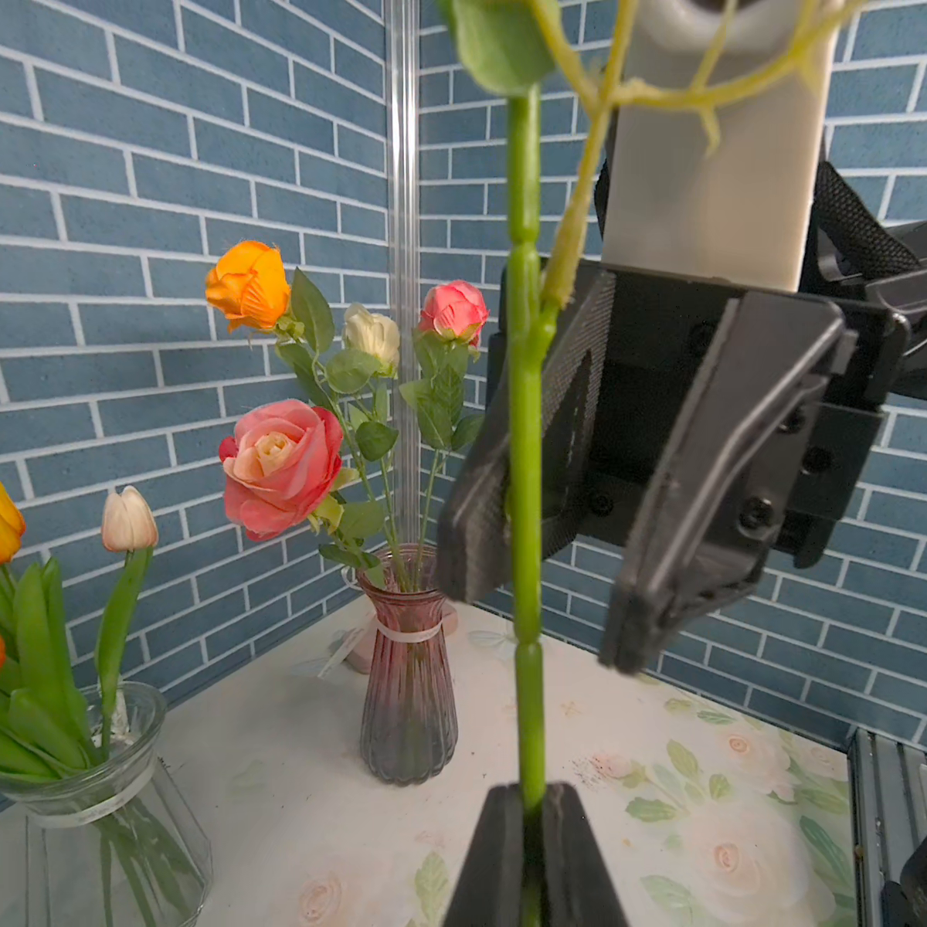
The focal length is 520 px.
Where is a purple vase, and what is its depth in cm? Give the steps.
Pixel: (410, 725)
Endpoints: (405, 547), (410, 783)
Span in the image = √((410 - 405)² + (783 - 547)²) = 236 px
Physical span ≈ 22.7 cm
Depth = focal length × physical span / span in the image = 520 × 22.7 / 236 = 50.0 cm
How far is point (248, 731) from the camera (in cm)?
57.7
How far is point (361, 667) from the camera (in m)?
0.677
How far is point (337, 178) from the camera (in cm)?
69.0
